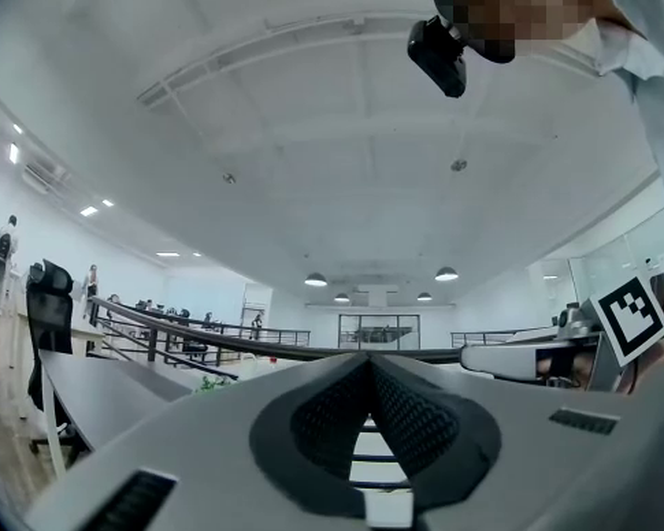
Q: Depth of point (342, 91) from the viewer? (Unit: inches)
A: It's about 79.0 inches away.
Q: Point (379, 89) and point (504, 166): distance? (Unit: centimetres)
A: Approximately 248.5 centimetres.
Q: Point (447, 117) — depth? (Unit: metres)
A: About 2.038 metres.
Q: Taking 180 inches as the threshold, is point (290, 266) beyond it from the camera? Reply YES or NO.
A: YES
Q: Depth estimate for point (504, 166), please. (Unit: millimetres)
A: Roughly 2499 millimetres.
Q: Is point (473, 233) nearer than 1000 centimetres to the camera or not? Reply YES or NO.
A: YES
